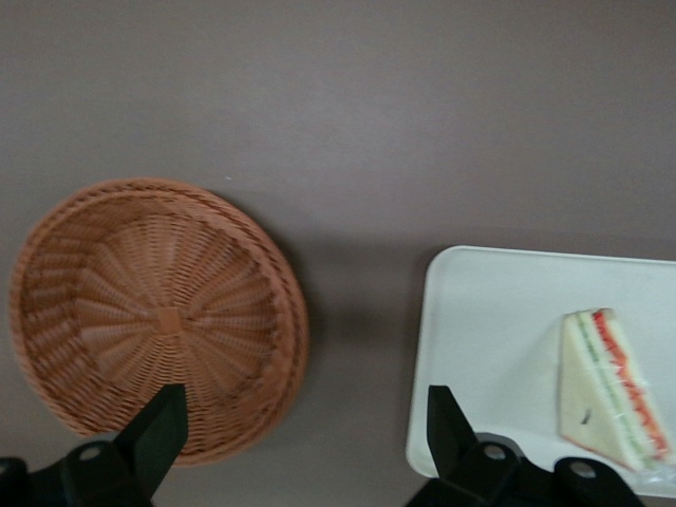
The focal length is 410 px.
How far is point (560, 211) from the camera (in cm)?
41.0
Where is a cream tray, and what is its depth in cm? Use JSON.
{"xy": [487, 337], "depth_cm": 43.5}
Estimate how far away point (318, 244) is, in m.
0.425
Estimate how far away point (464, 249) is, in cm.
41.9
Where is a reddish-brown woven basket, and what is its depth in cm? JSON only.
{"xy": [154, 316], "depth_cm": 43.4}
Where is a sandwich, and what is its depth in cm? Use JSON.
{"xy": [613, 387], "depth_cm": 37.7}
